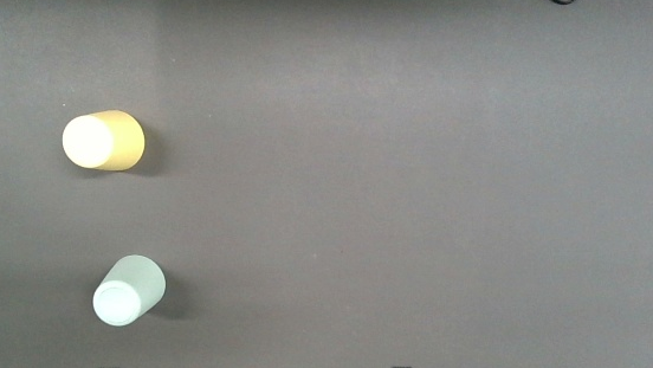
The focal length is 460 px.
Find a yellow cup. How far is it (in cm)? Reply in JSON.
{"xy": [107, 139], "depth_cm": 49.9}
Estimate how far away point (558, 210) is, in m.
0.605
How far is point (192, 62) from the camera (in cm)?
56.4
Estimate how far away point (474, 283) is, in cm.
62.3
